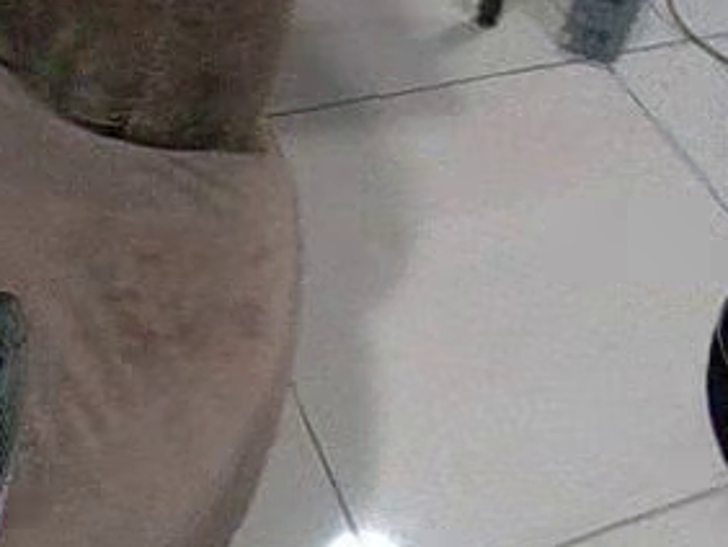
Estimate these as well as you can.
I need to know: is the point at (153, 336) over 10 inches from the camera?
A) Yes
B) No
A
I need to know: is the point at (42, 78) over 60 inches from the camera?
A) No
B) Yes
A
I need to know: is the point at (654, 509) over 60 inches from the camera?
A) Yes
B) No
B
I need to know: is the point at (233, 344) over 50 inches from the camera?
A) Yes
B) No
B
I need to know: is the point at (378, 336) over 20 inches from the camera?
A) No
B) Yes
B
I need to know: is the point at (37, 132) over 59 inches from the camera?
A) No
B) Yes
A
